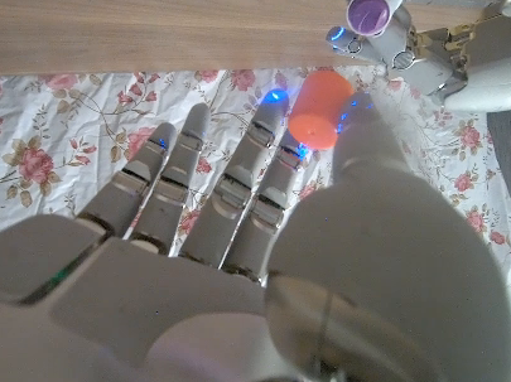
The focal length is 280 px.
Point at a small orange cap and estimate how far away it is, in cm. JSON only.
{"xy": [319, 109], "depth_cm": 12.1}
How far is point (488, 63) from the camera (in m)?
0.200
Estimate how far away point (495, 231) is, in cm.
87.6
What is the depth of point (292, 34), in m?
0.516
